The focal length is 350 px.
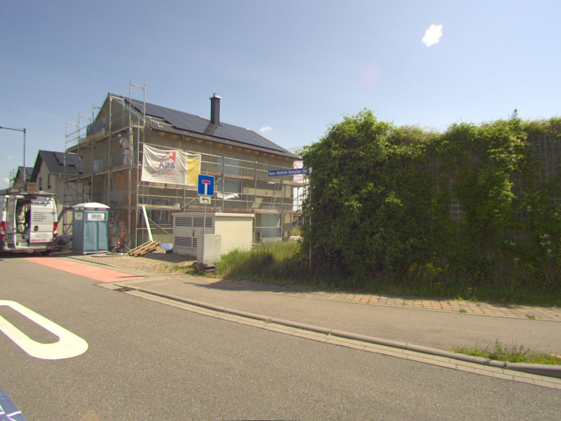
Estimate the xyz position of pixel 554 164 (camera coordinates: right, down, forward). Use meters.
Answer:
(6.37, -1.04, 8.47)

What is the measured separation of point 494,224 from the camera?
8312 mm

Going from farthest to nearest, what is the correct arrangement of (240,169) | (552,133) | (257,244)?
1. (240,169)
2. (257,244)
3. (552,133)

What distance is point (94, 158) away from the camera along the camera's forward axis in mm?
20044

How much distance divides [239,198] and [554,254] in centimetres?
1690

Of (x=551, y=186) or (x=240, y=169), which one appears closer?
(x=551, y=186)

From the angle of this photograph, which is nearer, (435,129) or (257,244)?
(435,129)

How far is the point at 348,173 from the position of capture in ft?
30.0

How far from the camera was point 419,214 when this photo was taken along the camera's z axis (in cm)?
895

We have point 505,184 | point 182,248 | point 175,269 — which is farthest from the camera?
point 182,248

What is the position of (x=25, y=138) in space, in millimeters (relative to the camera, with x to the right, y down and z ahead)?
(-14833, -4057, 19627)

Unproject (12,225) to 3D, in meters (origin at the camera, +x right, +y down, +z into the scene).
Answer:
(-9.79, 0.53, 12.31)

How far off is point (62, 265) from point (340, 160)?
10.2m

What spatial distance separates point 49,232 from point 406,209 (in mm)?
13846

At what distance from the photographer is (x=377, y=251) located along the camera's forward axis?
8.33 meters

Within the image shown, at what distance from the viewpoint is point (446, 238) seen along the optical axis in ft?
28.6

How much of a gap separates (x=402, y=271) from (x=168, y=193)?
1346 cm

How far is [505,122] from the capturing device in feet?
29.3

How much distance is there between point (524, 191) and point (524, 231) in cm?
92

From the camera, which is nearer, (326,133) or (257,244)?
(326,133)

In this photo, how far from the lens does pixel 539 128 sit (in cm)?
857

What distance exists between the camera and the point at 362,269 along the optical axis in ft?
28.3

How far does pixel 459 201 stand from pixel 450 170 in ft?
2.54
